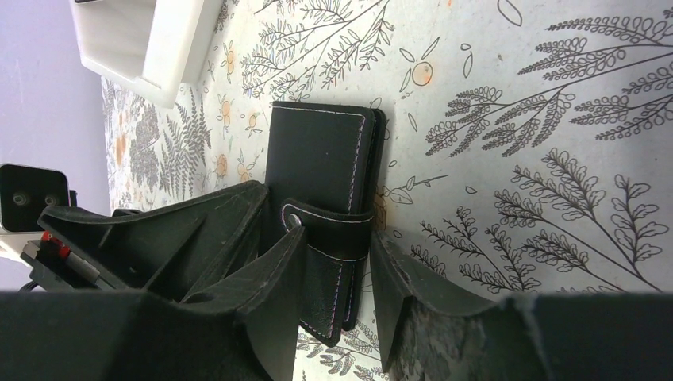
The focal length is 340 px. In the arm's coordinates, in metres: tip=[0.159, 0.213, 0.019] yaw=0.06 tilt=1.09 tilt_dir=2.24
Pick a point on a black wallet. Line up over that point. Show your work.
Black wallet: pixel (325, 138)
Where the gripper would land: (337, 236)
Offset right in the image ~ -0.010 m
Offset up in the image ~ 0.043 m
Image right, in the arm's axes = (cos(yaw), sin(yaw)) = (cos(0.06), sin(0.06)) = (0.998, 0.060)
Image up, in the arm's axes = (-sin(yaw), cos(yaw)) = (-0.060, 0.998)
Move = offset right * image right + offset up * image up = -0.010 * (0.998, 0.060) + 0.043 * (-0.060, 0.998) = (-0.013, 0.042) m
New position = tip + move = (0.159, 0.213) + (-0.013, 0.042) = (0.146, 0.255) m
Distance to move = sqrt((-0.013)**2 + 0.042**2) = 0.044 m
Lined up already (within 0.02 m)? 0.044 >= 0.02, so no
